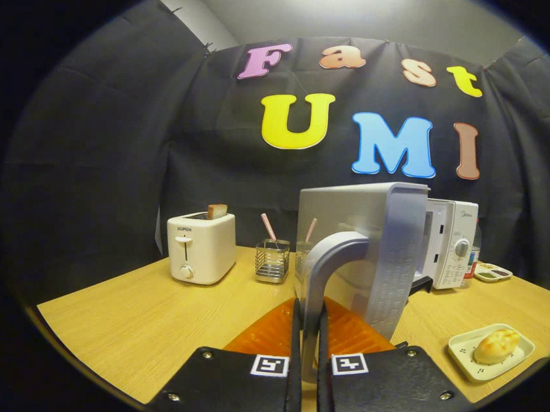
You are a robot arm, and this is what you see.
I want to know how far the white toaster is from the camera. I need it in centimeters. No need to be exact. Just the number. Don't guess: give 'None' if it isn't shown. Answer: 45
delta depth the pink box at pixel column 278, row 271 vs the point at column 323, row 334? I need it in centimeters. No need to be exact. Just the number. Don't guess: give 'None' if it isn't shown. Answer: None
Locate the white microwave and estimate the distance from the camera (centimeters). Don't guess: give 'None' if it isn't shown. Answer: column 450, row 243, 34 cm
